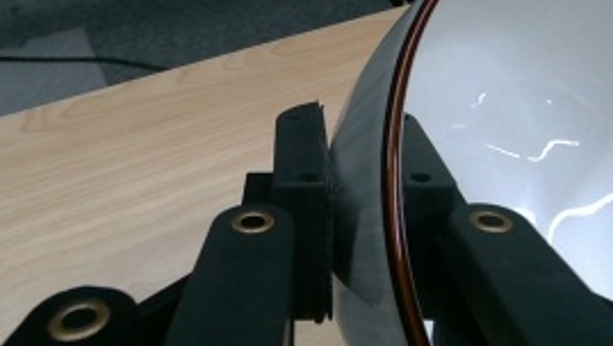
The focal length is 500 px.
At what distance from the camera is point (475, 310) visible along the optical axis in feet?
0.222

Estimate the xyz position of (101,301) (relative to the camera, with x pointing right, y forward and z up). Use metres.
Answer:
(-0.027, 0.064, -0.017)

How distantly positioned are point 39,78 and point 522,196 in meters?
1.298

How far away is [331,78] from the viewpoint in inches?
17.29

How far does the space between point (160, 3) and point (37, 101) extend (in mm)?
448

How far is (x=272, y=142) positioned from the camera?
0.392m

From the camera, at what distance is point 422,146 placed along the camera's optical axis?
0.096 meters

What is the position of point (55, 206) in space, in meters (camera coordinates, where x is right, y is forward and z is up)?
(-0.171, 0.339, -0.023)

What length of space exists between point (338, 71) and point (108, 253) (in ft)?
0.805

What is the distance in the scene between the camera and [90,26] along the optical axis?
132.7cm

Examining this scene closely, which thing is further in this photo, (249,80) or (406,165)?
(249,80)

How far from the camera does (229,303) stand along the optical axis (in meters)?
0.061

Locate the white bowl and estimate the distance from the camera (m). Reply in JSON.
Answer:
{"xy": [582, 153], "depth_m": 0.171}

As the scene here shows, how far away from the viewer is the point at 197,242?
0.339m

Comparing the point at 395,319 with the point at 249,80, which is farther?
the point at 249,80

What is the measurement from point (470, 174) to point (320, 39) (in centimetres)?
33.0

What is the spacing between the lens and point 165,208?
349 millimetres

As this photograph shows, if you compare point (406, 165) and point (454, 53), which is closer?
point (406, 165)
